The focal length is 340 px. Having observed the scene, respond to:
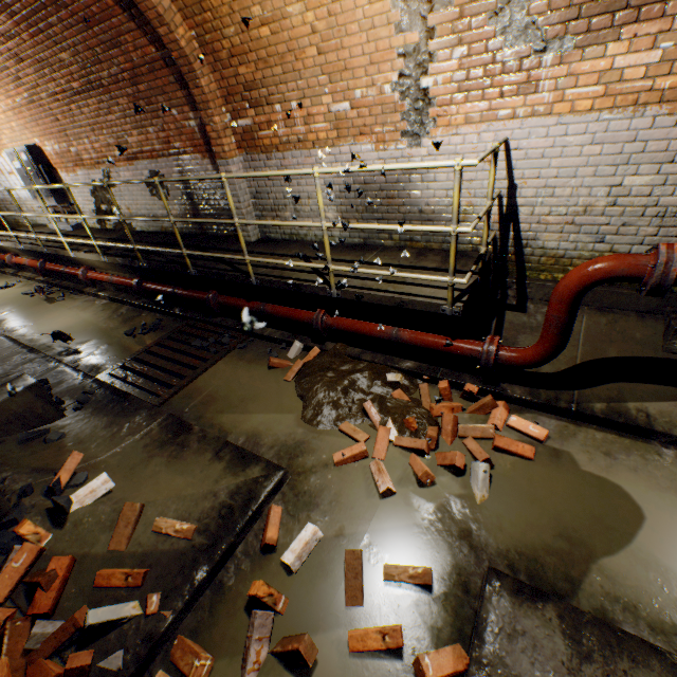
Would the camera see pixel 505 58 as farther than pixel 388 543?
Yes

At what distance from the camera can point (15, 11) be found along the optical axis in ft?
15.7

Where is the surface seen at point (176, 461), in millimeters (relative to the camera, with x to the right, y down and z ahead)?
(-1509, 1146, 3146)

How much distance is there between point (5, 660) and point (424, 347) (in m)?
3.76

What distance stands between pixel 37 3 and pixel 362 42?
15.2ft

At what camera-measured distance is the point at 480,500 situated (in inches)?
104

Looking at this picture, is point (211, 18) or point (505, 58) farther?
point (211, 18)

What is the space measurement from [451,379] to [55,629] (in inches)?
141

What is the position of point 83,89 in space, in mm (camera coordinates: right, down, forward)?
(-4431, -4321, 5871)

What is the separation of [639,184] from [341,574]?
4.22m

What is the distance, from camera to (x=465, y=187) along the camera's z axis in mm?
3893

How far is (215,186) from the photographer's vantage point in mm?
5828

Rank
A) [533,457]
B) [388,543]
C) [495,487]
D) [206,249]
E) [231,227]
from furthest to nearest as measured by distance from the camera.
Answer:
1. [231,227]
2. [206,249]
3. [533,457]
4. [495,487]
5. [388,543]

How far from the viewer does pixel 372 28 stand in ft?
11.2

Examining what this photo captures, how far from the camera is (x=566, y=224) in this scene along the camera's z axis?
142 inches

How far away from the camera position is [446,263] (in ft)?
13.3

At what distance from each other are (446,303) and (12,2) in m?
7.10

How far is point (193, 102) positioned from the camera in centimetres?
504

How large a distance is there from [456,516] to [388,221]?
3569 mm

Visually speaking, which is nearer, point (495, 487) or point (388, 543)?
point (388, 543)

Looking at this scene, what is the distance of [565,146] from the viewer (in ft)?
10.7

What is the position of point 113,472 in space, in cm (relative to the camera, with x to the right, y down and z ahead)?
(-202, 120, 304)

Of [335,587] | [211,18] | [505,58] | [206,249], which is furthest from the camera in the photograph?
[206,249]
